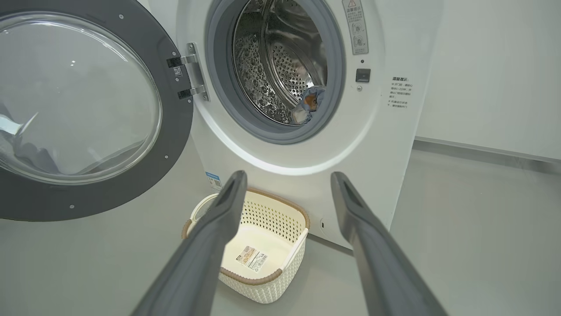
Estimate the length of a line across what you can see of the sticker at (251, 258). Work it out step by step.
Actual span ≈ 7.2 cm
Opposite edges: (241, 252), (263, 265)
Span in the image = sqrt((263 - 241)^2 + (265 - 252)^2) = 26 px
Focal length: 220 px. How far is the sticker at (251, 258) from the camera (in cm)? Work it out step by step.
Depth = focal length * actual span / span in the image = 220 * 7.2 / 26 = 60.9 cm
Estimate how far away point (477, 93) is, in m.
0.743
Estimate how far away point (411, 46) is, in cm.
29.3
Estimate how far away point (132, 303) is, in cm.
51.0
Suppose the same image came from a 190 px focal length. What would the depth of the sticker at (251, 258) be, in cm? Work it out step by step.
Depth = focal length * actual span / span in the image = 190 * 7.2 / 26 = 52.6 cm
